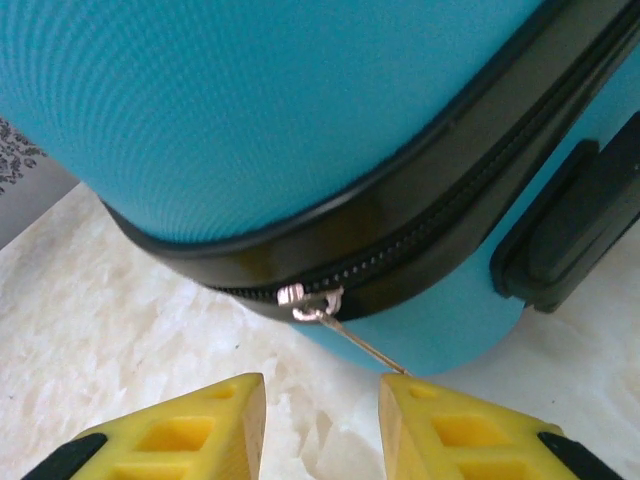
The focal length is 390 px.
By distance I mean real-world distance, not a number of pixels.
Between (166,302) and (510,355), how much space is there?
222 millimetres

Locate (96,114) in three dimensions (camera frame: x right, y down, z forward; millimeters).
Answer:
(-33, -19, 57)

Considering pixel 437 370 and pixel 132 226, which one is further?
pixel 437 370

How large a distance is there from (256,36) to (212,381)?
201mm

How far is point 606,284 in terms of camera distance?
149 mm

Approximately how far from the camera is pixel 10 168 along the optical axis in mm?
546

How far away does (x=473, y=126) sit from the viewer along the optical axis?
0.07 meters

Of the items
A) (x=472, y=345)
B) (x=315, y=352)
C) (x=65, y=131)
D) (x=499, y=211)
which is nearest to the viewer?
(x=65, y=131)

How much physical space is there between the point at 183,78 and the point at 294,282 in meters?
0.04

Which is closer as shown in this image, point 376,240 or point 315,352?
point 376,240

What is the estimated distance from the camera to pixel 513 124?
0.239 feet

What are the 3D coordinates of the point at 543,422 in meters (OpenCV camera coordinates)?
(0.039, 0.031, 0.067)

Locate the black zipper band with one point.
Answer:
(420,230)

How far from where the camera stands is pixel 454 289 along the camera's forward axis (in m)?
0.10

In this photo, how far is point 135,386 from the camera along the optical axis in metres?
0.24

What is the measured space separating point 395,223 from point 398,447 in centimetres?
4.3

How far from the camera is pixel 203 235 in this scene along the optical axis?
77mm

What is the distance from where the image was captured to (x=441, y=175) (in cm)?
7.0
